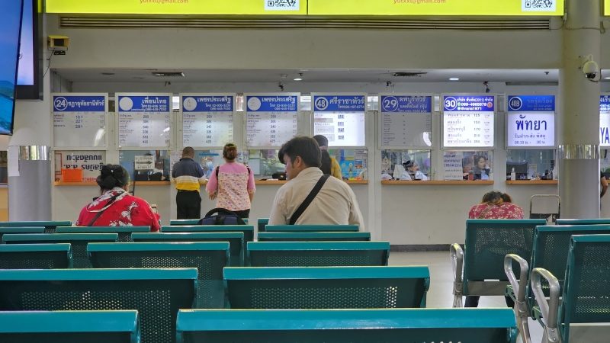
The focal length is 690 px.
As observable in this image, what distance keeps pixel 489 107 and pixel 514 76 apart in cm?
101

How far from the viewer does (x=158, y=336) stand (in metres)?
2.04

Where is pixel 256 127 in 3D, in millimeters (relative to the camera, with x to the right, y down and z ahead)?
(-697, -631, 10000)

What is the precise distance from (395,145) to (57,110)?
484 cm

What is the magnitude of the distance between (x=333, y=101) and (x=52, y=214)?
4284 mm

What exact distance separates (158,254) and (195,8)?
21.6 feet

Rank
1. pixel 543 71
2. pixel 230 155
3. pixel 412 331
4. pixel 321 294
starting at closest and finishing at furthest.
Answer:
pixel 412 331 → pixel 321 294 → pixel 230 155 → pixel 543 71

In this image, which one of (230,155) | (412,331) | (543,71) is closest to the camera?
(412,331)

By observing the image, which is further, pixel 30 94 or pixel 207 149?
pixel 207 149

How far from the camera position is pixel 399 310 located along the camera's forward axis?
1.37m

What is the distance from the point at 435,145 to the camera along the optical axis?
10094mm

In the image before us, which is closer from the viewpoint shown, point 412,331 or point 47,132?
point 412,331

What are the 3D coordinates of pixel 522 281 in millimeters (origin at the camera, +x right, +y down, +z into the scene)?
(1201, 608, 3832)

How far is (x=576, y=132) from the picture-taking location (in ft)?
29.8

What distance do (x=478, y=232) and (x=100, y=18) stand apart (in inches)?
251

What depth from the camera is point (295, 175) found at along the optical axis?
4.49 m

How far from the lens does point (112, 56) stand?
9148 mm

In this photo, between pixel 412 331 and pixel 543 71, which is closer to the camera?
pixel 412 331

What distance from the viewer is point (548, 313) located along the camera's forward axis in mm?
3207

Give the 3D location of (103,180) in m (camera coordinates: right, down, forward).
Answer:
(-1.43, 0.06, 4.94)

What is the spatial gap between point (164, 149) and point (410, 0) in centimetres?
400

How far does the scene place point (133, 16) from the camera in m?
9.08

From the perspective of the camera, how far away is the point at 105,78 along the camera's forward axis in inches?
458
